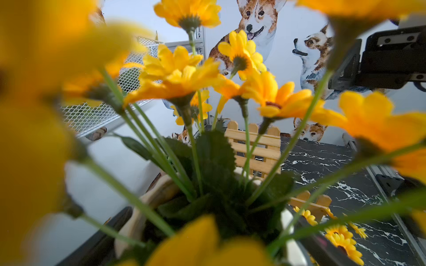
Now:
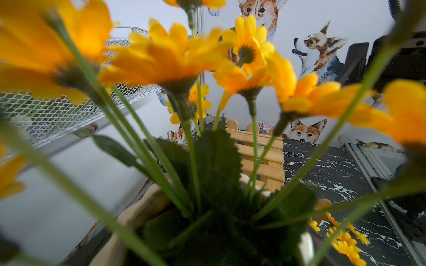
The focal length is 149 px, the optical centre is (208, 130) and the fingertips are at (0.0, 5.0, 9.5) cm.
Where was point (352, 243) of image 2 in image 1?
[348, 236]
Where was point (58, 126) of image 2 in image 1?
[74, 129]
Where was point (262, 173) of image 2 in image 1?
[259, 169]
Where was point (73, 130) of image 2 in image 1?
[87, 133]
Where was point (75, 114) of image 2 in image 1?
[89, 119]
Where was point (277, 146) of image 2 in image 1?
[274, 144]
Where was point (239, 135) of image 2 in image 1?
[239, 134]
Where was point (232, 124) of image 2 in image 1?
[233, 124]
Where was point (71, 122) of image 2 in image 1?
[85, 126]
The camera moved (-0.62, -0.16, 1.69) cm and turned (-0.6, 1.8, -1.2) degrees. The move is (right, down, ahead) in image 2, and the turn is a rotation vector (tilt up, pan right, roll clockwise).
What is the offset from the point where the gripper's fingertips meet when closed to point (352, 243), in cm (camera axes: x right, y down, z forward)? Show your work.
In image 1: (348, 236)
Lens distortion: small, but non-square pixels can throw off triangulation
Estimated depth ≈ 21.1 cm
Right of the camera ≈ 20.5 cm
Down from the camera ≈ 15.1 cm
Offset = (right, down, depth) - fingertips = (20.5, 15.1, 21.1) - (0.0, 5.0, 9.5) = (20.5, 10.1, 11.6) cm
Between the fingers? no
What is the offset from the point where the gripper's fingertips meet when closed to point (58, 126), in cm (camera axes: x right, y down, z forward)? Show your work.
In image 1: (74, 129)
Lens distortion: small
Corrected for the turn = (74, 129) rotated by (0.6, -1.8, 1.2) degrees = (65, 124)
Parallax in x = 65 - 58 = 7 px, too small to triangulate
Estimated depth ≈ 19.4 cm
Right of the camera = (x - centre x) * depth / focal length = (58 - 208) * 19.4 / 149 = -19.5 cm
Down from the camera = (y - centre y) * depth / focal length = (126 - 130) * 19.4 / 149 = -0.5 cm
Offset = (right, down, depth) - fingertips = (-19.5, -0.5, 19.4) - (0.0, 5.0, 9.5) = (-19.5, -5.5, 9.9) cm
Between the fingers? no
